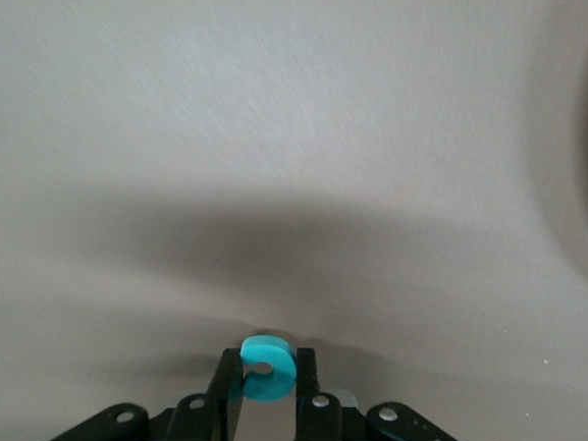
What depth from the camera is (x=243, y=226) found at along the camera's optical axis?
0.163m

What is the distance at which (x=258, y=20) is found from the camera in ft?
0.496

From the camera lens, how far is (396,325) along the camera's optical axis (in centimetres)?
17.4

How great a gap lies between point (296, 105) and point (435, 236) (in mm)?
81

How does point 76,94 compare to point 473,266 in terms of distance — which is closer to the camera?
point 76,94

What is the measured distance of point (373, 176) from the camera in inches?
6.42

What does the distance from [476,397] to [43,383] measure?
0.194 meters

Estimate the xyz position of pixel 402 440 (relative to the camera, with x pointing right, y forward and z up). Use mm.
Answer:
(27, 98, -55)

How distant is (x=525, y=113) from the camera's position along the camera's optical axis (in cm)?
16.3

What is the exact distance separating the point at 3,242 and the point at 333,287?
0.137m

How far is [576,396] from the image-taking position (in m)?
0.185

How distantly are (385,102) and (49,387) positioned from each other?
0.187 m

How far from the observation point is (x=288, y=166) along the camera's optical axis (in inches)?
6.31

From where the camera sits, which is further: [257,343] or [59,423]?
[59,423]

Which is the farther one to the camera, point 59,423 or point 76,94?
point 59,423

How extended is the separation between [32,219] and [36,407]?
3.28 inches

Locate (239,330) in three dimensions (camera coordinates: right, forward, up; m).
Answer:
(-0.023, 0.170, -0.047)

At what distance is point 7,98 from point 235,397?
0.143m

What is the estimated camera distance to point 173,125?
155 mm

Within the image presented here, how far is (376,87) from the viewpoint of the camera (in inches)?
6.20

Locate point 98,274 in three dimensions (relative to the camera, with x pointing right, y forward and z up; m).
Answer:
(-0.081, 0.162, -0.022)
